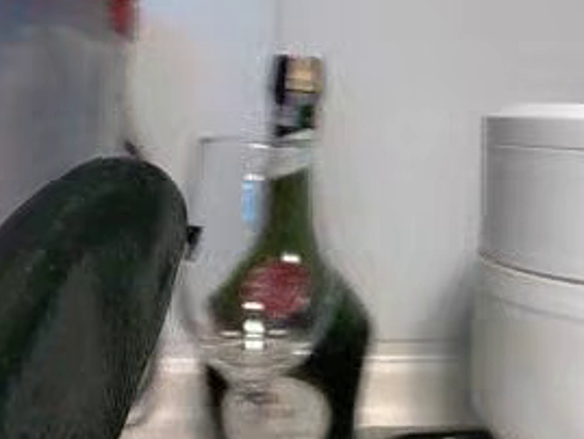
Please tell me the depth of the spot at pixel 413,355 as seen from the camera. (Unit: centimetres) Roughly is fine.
The spot at pixel 413,355 appears at a camera distance of 60 centimetres.

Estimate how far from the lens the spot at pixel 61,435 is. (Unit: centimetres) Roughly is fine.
The camera sees the spot at pixel 61,435 at a depth of 7 centimetres.

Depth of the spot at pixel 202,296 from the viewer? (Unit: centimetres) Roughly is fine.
The spot at pixel 202,296 lies at roughly 44 centimetres from the camera.

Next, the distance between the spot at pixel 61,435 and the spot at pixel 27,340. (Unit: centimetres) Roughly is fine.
The distance separating the spot at pixel 61,435 and the spot at pixel 27,340 is roughly 1 centimetre.

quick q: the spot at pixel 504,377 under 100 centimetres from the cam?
yes

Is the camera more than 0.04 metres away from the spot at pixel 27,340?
yes

